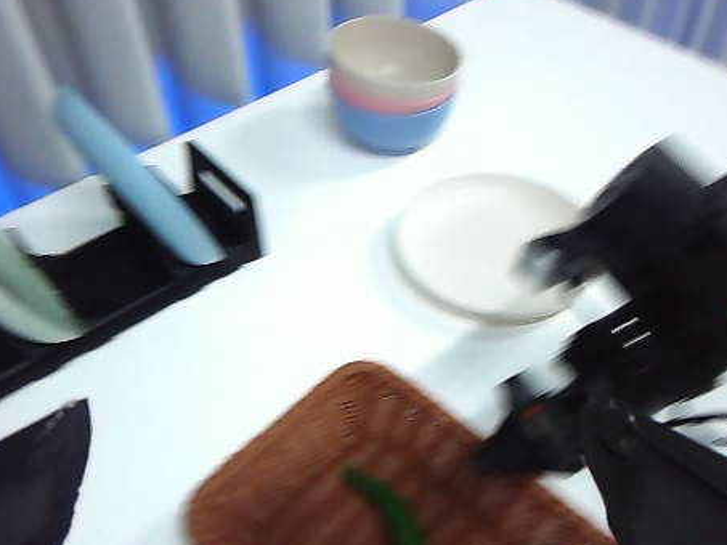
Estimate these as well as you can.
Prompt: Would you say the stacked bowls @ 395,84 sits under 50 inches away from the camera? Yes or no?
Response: yes

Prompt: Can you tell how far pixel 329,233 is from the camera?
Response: 76.8 centimeters

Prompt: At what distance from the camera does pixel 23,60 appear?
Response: 70.2 centimeters

